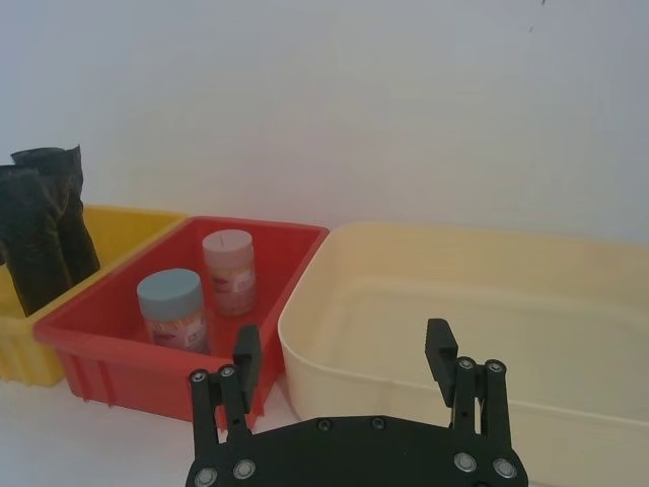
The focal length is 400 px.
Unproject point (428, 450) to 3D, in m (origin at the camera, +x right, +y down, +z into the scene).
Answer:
(0.027, 0.054, 0.103)

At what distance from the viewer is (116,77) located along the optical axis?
528 millimetres

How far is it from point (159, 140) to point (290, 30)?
23.4 centimetres

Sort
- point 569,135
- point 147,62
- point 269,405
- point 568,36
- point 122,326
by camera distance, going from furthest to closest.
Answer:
point 147,62, point 569,135, point 568,36, point 122,326, point 269,405

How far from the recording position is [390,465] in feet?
0.327

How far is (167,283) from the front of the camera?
0.325 meters

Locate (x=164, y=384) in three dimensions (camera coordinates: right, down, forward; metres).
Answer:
(-0.114, 0.101, 0.284)

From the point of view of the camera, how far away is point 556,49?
41.2cm

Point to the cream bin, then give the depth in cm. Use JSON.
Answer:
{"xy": [527, 305], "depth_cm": 44.1}

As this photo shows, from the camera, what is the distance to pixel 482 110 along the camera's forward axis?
45.0 centimetres

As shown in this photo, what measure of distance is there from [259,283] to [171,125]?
0.251 meters

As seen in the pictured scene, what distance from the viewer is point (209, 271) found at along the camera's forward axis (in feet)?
1.311

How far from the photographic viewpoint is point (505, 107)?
1.457 ft

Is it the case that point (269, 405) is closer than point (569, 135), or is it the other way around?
point (269, 405)

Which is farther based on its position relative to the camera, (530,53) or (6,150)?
(6,150)

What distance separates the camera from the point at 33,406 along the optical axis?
1.037 feet

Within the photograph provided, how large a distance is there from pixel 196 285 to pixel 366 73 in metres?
0.308

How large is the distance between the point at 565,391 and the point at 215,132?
48.2 cm
